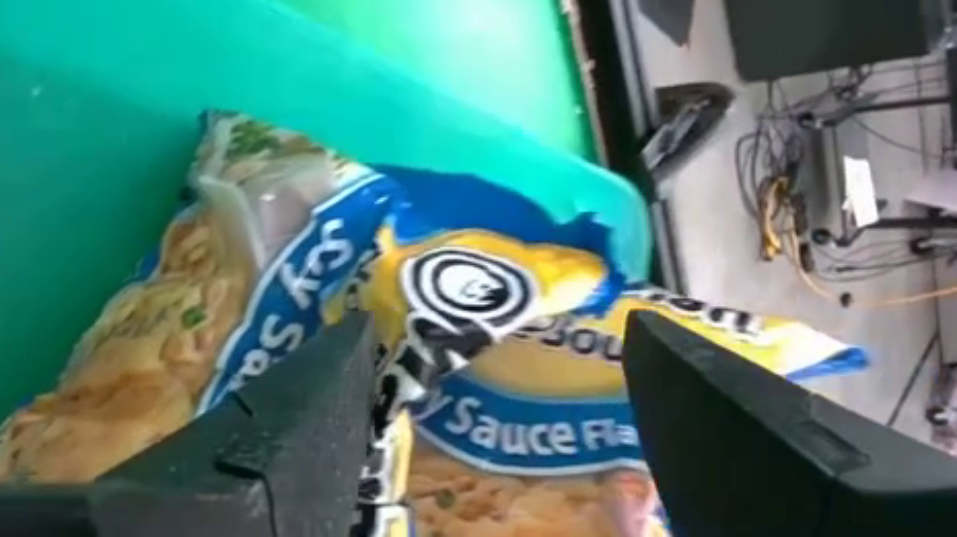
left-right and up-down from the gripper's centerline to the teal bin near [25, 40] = 10.6 centimeters left, 4.5 centimeters up
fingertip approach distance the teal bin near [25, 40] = 5.8 centimeters
